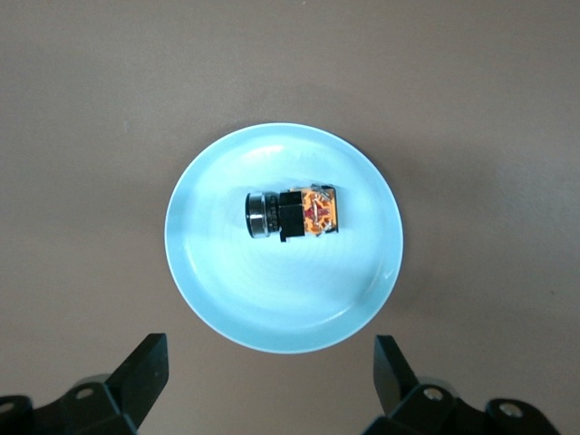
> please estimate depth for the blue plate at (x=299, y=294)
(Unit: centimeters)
The depth is 29.5 centimeters.
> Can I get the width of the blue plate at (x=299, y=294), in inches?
My estimate is 7.2 inches.
